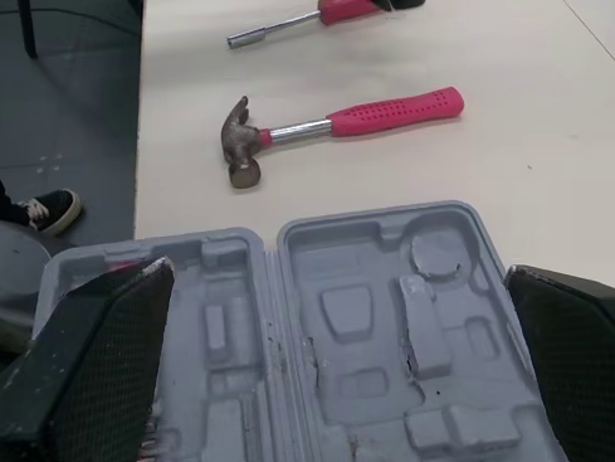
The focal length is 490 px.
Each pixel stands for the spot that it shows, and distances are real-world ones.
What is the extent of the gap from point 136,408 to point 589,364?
7.0 centimetres

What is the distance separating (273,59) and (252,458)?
30.9cm

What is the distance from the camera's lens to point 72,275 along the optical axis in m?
0.273

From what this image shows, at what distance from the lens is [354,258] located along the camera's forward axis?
28.7 centimetres

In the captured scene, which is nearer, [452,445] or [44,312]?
[452,445]

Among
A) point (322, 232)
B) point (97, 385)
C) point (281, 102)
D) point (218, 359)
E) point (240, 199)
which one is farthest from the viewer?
point (281, 102)

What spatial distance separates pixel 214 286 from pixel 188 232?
4.7cm

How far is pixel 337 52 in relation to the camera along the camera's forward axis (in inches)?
16.28

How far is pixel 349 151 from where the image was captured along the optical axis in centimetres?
34.6

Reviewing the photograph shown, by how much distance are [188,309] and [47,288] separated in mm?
73

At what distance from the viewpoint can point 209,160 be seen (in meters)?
0.342

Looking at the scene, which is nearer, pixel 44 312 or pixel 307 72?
pixel 44 312

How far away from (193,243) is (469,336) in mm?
157

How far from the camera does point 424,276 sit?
0.274 meters

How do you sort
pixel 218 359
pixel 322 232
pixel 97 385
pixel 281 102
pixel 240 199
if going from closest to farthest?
1. pixel 97 385
2. pixel 218 359
3. pixel 322 232
4. pixel 240 199
5. pixel 281 102

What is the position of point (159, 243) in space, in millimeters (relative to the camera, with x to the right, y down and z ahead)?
(-82, 7, 272)

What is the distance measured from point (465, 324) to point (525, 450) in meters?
0.065

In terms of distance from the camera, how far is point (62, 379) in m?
0.058

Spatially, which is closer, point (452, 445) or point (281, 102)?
point (452, 445)

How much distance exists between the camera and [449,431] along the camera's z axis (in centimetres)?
22.0

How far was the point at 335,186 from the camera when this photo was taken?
32.7cm

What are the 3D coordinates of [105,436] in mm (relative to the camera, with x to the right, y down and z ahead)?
(-28, 28, 66)

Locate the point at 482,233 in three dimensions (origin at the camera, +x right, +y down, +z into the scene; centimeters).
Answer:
(9.8, 0.2, 27.7)
